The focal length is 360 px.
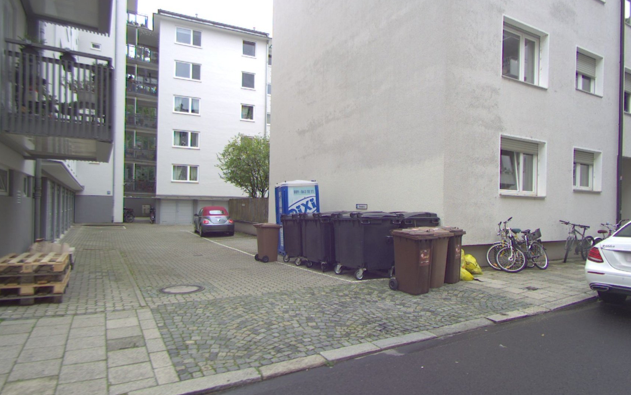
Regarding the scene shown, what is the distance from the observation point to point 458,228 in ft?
27.3

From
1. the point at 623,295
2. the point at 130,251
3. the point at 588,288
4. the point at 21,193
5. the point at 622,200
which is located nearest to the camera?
the point at 623,295

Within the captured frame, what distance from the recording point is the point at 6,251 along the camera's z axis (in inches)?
251

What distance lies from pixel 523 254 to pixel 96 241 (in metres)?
14.6

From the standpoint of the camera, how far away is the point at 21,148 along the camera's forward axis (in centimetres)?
711

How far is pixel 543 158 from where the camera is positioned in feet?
33.2

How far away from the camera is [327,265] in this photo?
358 inches

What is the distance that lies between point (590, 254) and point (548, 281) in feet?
5.69

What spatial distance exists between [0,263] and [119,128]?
26.9 meters

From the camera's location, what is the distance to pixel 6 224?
6.35 m

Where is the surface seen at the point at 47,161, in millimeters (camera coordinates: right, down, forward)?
(-6639, -846, 8927)

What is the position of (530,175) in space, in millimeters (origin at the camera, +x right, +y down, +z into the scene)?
(5977, -584, 10279)

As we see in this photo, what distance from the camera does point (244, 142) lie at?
20944 mm

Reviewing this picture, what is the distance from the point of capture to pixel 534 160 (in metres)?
10.3

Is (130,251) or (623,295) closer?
(623,295)

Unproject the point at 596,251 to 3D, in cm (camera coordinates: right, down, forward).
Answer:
(432, 80, 567)

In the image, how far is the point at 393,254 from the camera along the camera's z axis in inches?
258

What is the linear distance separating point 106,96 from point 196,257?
249 inches

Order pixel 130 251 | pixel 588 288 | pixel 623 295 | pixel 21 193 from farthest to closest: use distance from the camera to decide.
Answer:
pixel 130 251 → pixel 21 193 → pixel 588 288 → pixel 623 295

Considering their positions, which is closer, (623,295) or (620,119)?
(623,295)

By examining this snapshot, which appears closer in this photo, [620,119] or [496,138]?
[496,138]

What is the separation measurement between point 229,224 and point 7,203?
12406 millimetres

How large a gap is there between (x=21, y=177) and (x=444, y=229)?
9.21 meters
